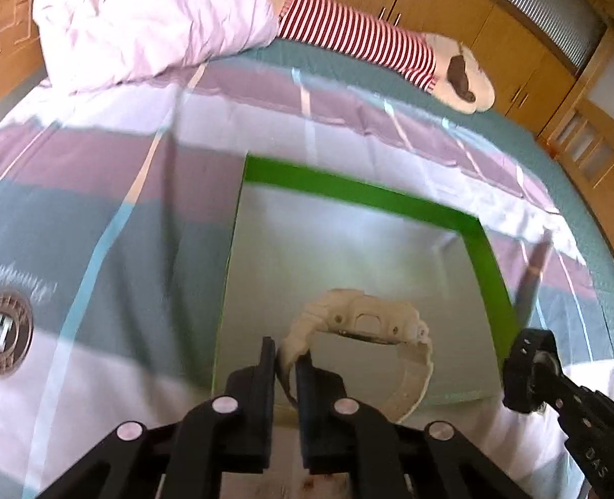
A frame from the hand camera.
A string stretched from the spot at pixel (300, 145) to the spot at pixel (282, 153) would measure 4.0 centimeters.
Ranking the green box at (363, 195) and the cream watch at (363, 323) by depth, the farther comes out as the green box.
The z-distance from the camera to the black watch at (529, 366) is 12.7 centimeters.
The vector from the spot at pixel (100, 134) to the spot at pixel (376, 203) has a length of 36.4 centimeters.
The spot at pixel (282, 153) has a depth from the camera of 40.2 centimeters.
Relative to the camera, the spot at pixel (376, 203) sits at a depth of 31.4 centimeters.
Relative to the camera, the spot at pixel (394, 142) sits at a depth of 52.9 centimeters.
